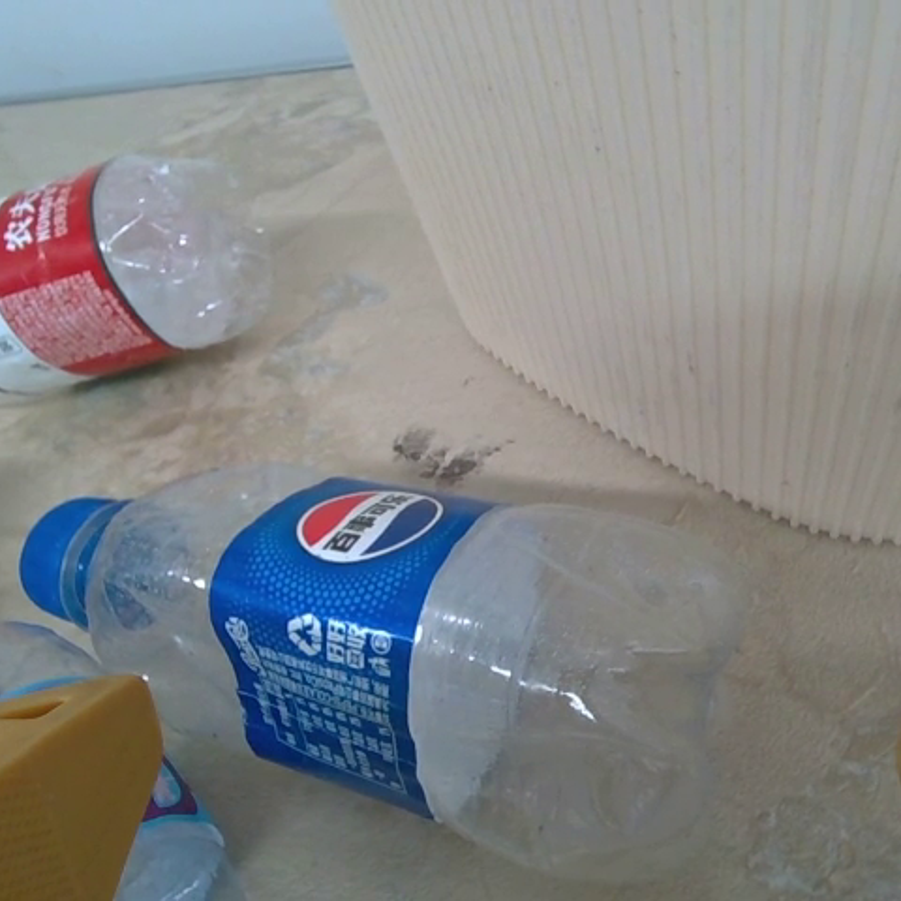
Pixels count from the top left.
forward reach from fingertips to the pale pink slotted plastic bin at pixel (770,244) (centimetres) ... 5.3
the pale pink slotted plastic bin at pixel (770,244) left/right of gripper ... right
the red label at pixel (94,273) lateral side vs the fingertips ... left
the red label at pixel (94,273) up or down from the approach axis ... up
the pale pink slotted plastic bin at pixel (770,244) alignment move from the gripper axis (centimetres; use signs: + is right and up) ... 3.9, 4.8
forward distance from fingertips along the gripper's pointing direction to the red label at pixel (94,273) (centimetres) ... 13.9
